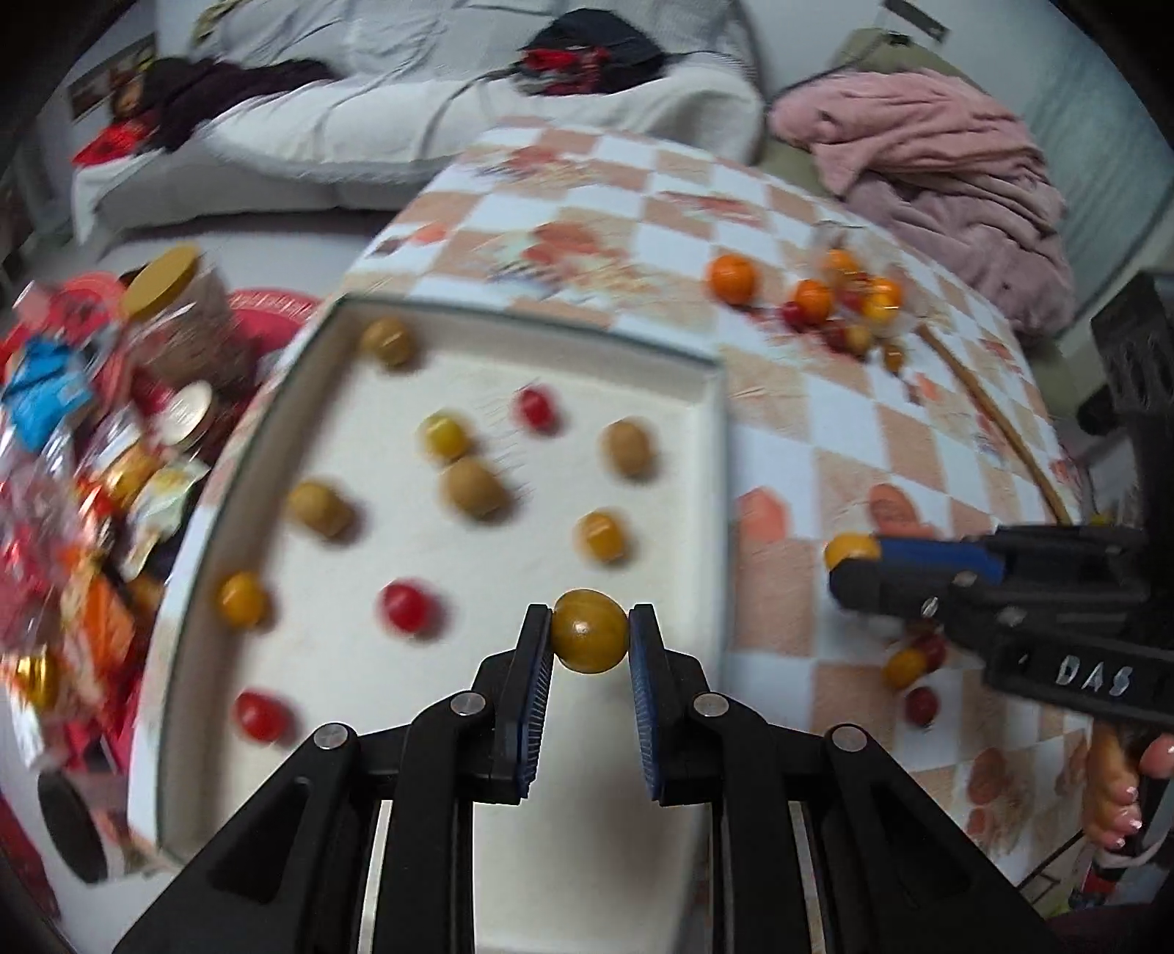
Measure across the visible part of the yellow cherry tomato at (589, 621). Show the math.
Physical size: about 2.3 cm
Opposite edges: (589, 590), (589, 674)
Size in pixels = 674 - 590 = 84 px
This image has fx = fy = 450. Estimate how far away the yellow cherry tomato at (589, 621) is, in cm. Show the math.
Distance = focal length * physical size / size in pixels = 450 * 2.3 / 84 = 12.3 cm
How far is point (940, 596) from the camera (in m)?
0.10
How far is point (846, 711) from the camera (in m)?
0.18
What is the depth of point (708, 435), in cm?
21.8
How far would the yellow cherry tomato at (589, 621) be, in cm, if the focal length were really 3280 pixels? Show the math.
Distance = focal length * physical size / size in pixels = 3280 * 2.3 / 84 = 89.8 cm
